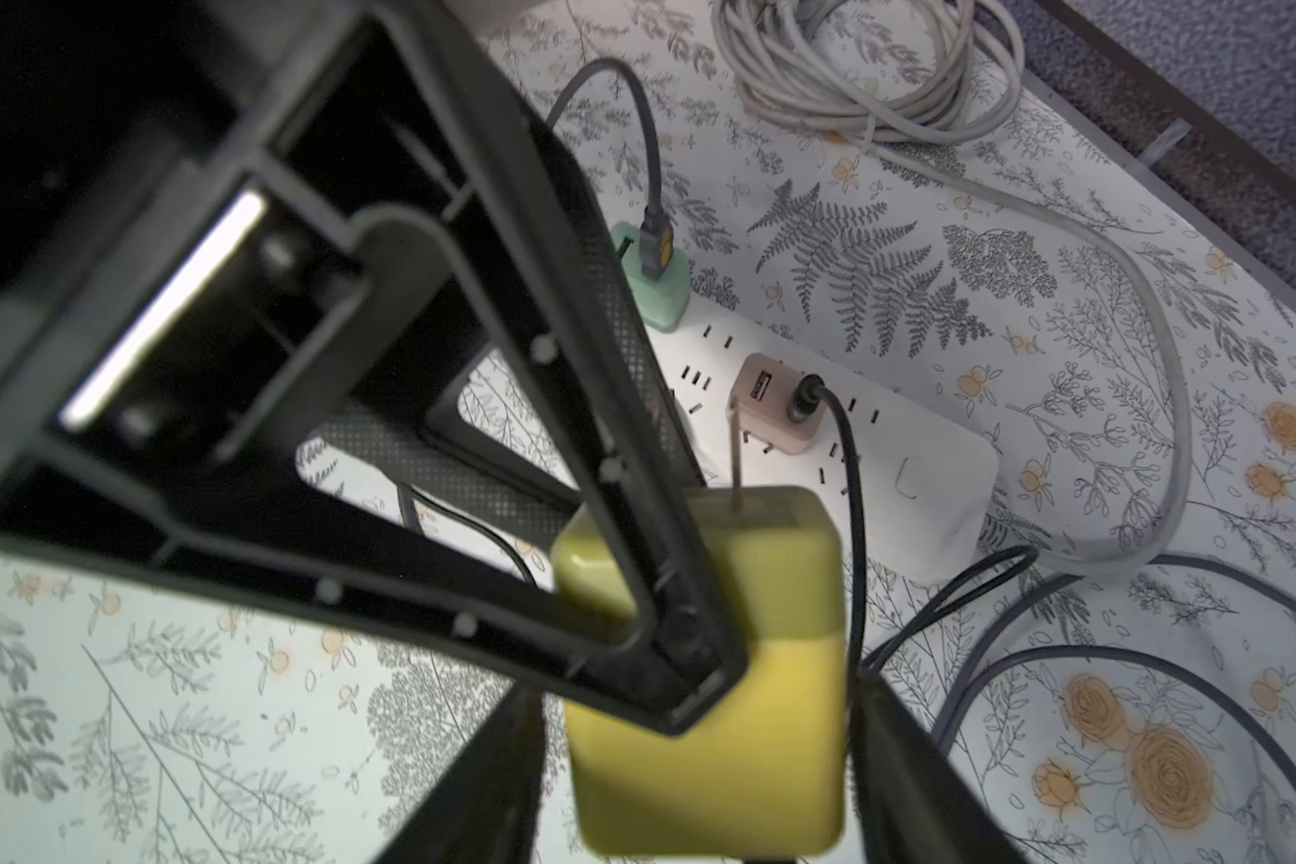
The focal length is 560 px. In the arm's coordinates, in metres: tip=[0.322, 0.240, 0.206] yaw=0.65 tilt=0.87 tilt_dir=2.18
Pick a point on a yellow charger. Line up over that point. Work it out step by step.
Yellow charger: pixel (767, 574)
Where the gripper would land: (694, 704)
Gap right in the image ≈ 0.009 m
Gap up in the image ≈ 0.017 m
Image right, in the arm's axes = (cos(yaw), sin(yaw)) = (cos(0.65), sin(0.65)) = (0.796, 0.605)
Image up, in the arm's axes = (-sin(yaw), cos(yaw)) = (-0.605, 0.796)
Move = gap right × image right + gap up × image up = 0.009 × (0.796, 0.605) + 0.017 × (-0.605, 0.796) = (-0.003, 0.019) m
Target = tip + move = (0.322, 0.240) + (-0.003, 0.019) = (0.319, 0.259) m
Length of the move = √((-0.003)² + 0.019²) = 0.019 m
Lined up before the move (within 0.02 m)? 0.019 < 0.02, so yes
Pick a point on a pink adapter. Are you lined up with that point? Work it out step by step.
Pink adapter: pixel (774, 409)
Where the gripper would land: (694, 704)
Gap right in the image ≈ 0.040 m
Gap up in the image ≈ 0.095 m
Image right, in the arm's axes = (cos(yaw), sin(yaw)) = (cos(0.65), sin(0.65)) = (0.796, 0.605)
Image up, in the arm's axes = (-sin(yaw), cos(yaw)) = (-0.605, 0.796)
Move = gap right × image right + gap up × image up = 0.040 × (0.796, 0.605) + 0.095 × (-0.605, 0.796) = (-0.026, 0.100) m
Target = tip + move = (0.322, 0.240) + (-0.026, 0.100) = (0.296, 0.340) m
Length of the move = √((-0.026)² + 0.100²) = 0.103 m
Lined up (within 0.02 m)? 0.103 ≥ 0.02, so no
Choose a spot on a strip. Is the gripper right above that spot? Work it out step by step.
Strip: pixel (912, 444)
Where the gripper would land: (694, 704)
Gap right in the image ≈ 0.119 m
Gap up in the image ≈ 0.098 m
Image right, in the arm's axes = (cos(yaw), sin(yaw)) = (cos(0.65), sin(0.65)) = (0.796, 0.605)
Image up, in the arm's axes = (-sin(yaw), cos(yaw)) = (-0.605, 0.796)
Move = gap right × image right + gap up × image up = 0.119 × (0.796, 0.605) + 0.098 × (-0.605, 0.796) = (0.035, 0.150) m
Target = tip + move = (0.322, 0.240) + (0.035, 0.150) = (0.357, 0.390) m
Length of the move = √(0.035² + 0.150²) = 0.154 m
Lined up (within 0.02 m)? 0.154 ≥ 0.02, so no
